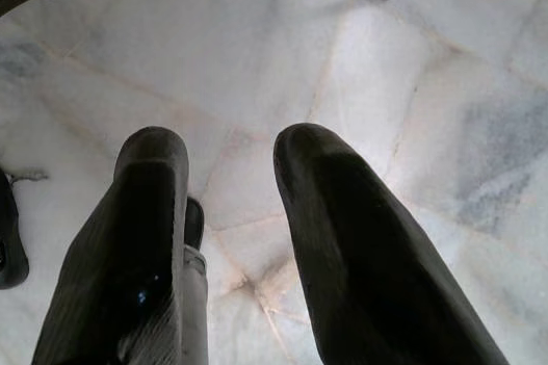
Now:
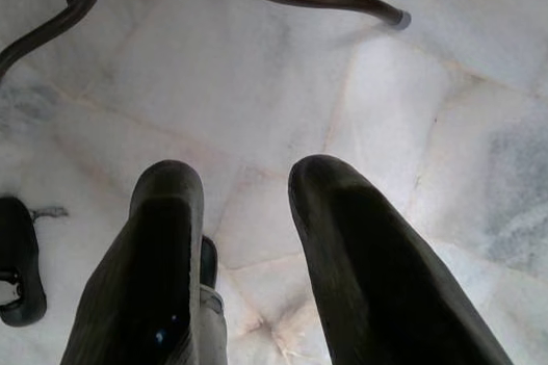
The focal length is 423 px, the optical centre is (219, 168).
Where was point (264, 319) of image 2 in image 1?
[248, 278]
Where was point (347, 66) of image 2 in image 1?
[334, 34]
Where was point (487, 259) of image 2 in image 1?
[456, 222]
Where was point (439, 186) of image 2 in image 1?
[416, 153]
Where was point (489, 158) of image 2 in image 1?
[463, 127]
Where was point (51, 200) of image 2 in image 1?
[35, 161]
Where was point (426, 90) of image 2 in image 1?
[408, 61]
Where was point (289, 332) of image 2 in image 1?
[271, 290]
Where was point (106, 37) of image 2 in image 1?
out of view
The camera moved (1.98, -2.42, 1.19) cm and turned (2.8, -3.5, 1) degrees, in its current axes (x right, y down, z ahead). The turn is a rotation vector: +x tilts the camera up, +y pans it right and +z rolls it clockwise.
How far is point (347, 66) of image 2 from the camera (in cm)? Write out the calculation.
In image 1: (334, 34)
Lens distortion: small
Without the rotation = (334, 34) rotated by (-2.8, 3.5, -1) degrees = (358, 52)
Parallax in y = 52 − 66 = -14 px
Pixels from centre = 52 − 168 = -116 px
Depth = (focal length × move down − pixels from centre × move ahead) / parallax = (423 × (-2.42) − (-116) × 1.19) / (-14) = (-1023.66 − (-138.04)) / (-14) = -885.62 / (-14) = 63.3 cm
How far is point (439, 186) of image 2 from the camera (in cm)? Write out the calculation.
In image 1: (416, 153)
Lens distortion: small
Without the rotation = (416, 153) rotated by (-2.8, 3.5, -1) degrees = (448, 170)
Parallax in y = 170 − 186 = -16 px
Pixels from centre = 170 − 168 = 2 px
Depth = (focal length × move down − pixels from centre × move ahead) / parallax = (423 × (-2.42) − 2 × 1.19) / (-16) = (-1023.66 − 2.38) / (-16) = -1026.04 / (-16) = 64.1 cm
